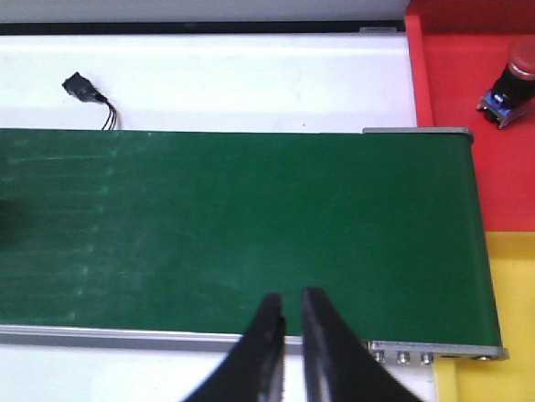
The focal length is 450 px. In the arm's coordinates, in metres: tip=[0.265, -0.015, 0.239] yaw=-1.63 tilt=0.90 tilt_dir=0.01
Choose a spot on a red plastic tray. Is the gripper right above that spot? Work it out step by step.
Red plastic tray: at (512, 167)
Where the gripper would land: (298, 325)
Offset right in the picture ≈ 0.165 m
Offset up in the picture ≈ 0.181 m
Picture right, in the arm's axes = (cos(yaw), sin(yaw)) = (cos(-1.63), sin(-1.63)) = (-0.059, -0.998)
Picture up, in the arm's axes = (-sin(yaw), cos(yaw)) = (0.998, -0.059)
Move = offset right × picture right + offset up × picture up = 0.165 × (-0.059, -0.998) + 0.181 × (0.998, -0.059) = (0.171, -0.175) m
New position = tip + move = (0.265, -0.015) + (0.171, -0.175) = (0.436, -0.190) m
Length of the move = √(0.171² + (-0.175)²) = 0.245 m
Lined up (within 0.02 m)? 0.245 ≥ 0.02, so no
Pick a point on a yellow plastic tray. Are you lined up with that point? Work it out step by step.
Yellow plastic tray: at (512, 296)
Where the gripper would land: (298, 325)
Offset right in the picture ≈ 0.138 m
Offset up in the picture ≈ 0.073 m
Picture right, in the arm's axes = (cos(yaw), sin(yaw)) = (cos(-1.63), sin(-1.63)) = (-0.059, -0.998)
Picture up, in the arm's axes = (-sin(yaw), cos(yaw)) = (0.998, -0.059)
Move = offset right × picture right + offset up × picture up = 0.138 × (-0.059, -0.998) + 0.073 × (0.998, -0.059) = (0.065, -0.142) m
New position = tip + move = (0.265, -0.015) + (0.065, -0.142) = (0.330, -0.157) m
Length of the move = √(0.065² + (-0.142)²) = 0.156 m
Lined up (within 0.02 m)? 0.156 ≥ 0.02, so no
